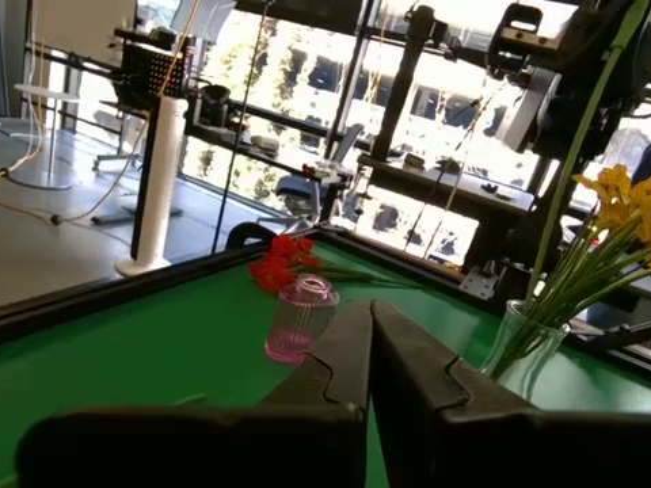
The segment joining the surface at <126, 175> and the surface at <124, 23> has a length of 120 cm.
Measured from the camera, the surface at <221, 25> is 352 cm away.
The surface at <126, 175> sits 359 cm from the camera.
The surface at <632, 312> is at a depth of 95 cm.
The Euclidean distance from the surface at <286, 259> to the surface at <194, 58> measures 202 cm.
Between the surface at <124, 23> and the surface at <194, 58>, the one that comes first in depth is the surface at <194, 58>.
